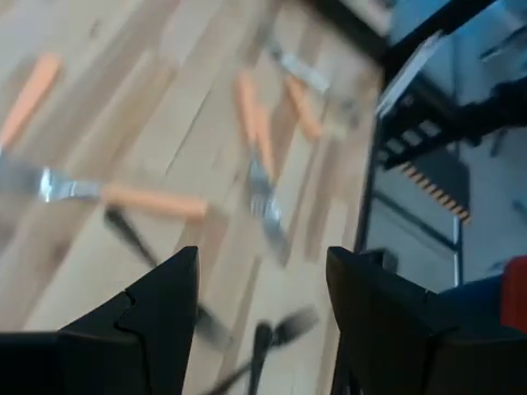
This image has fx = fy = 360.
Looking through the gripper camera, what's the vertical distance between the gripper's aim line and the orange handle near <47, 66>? 62 millimetres up
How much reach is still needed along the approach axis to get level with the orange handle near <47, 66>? ~282 millimetres
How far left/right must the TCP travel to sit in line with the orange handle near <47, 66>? 195 millimetres left
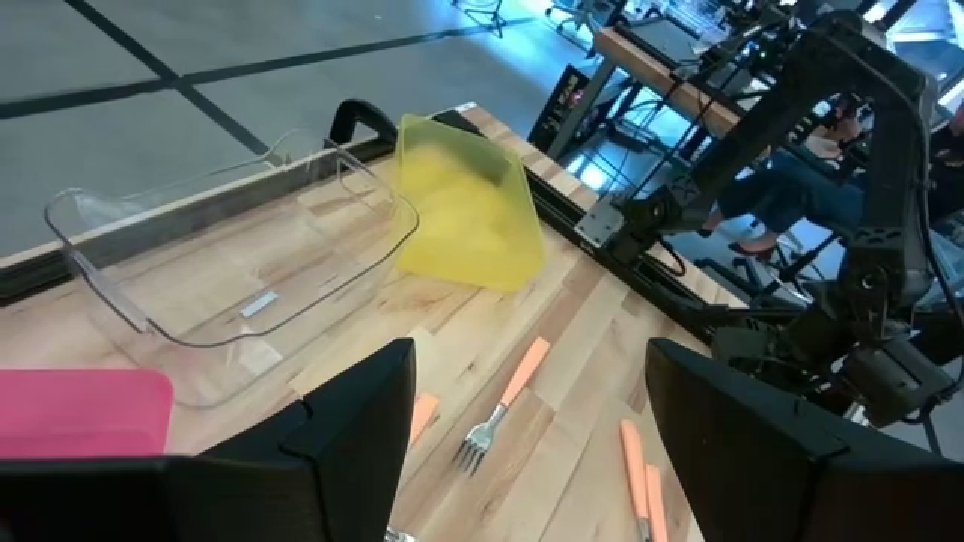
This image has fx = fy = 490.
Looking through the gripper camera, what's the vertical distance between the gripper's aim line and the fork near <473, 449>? 254 millimetres down
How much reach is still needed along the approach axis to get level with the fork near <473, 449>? ~278 millimetres
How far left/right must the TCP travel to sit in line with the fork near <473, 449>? 24 millimetres left
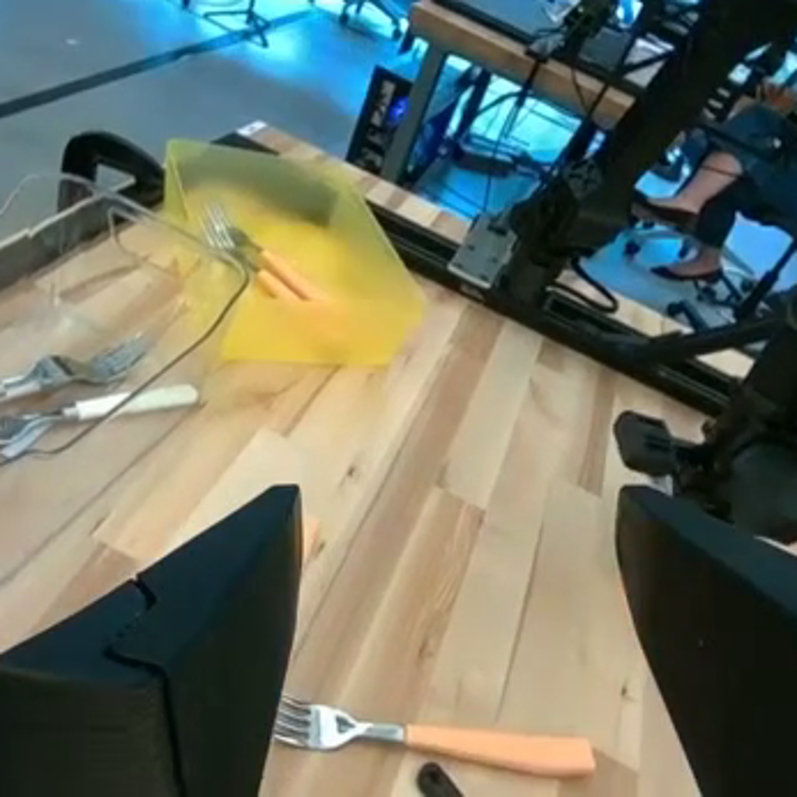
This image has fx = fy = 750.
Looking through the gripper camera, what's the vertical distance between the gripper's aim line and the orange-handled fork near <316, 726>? 241 millimetres down
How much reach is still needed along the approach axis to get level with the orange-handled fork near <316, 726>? ~206 millimetres
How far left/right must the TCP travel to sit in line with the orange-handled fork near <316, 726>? 50 millimetres left
